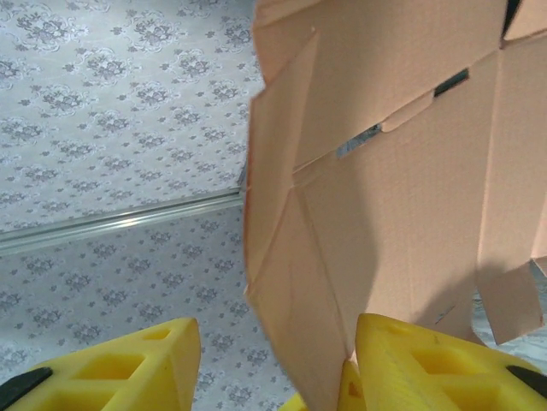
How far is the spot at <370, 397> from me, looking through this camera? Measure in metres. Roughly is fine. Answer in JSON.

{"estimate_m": 0.08}

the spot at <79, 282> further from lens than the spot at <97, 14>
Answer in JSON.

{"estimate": true}

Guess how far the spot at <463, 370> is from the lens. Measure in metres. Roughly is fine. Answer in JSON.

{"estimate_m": 0.07}

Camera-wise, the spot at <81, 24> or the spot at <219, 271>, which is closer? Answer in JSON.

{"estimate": "spot at <81, 24>"}

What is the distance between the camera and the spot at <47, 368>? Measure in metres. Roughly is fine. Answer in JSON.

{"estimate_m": 0.07}

